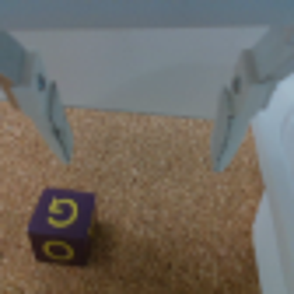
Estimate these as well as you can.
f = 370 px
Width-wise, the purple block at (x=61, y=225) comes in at 3.4 cm.
